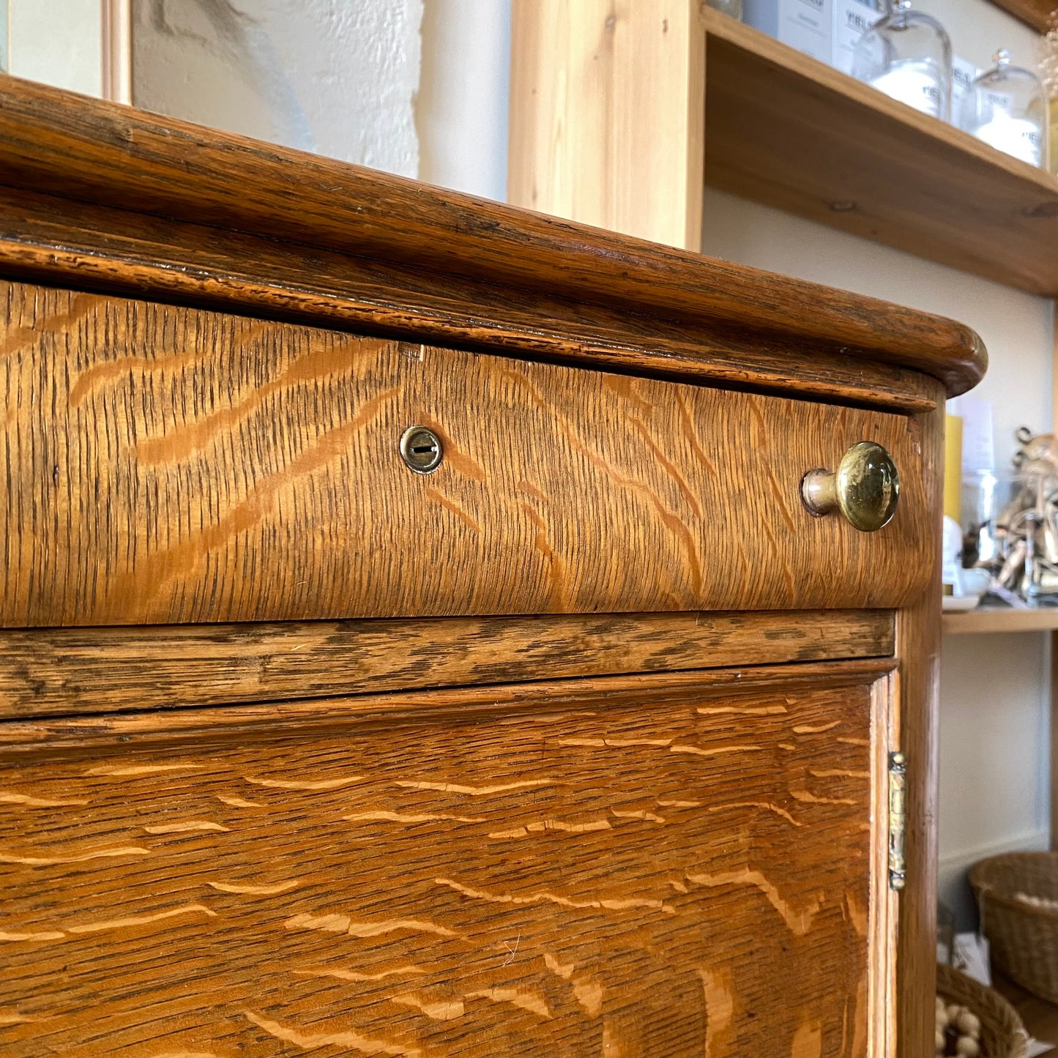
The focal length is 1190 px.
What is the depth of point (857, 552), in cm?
44.9
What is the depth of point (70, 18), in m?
0.57
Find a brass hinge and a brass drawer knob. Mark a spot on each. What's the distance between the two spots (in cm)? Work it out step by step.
Brass hinge: at (896, 819), depth ≈ 46.8 cm
Brass drawer knob: at (856, 487), depth ≈ 42.1 cm
Gap in the image plane ≈ 13.2 cm
Depth gap = 46.8 - 42.1 = 4.7 cm
Straight-line distance = √(gap in the image plane² + depth gap²) = √(13.2² + 4.7²) = 14.0 cm
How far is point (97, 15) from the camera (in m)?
0.58
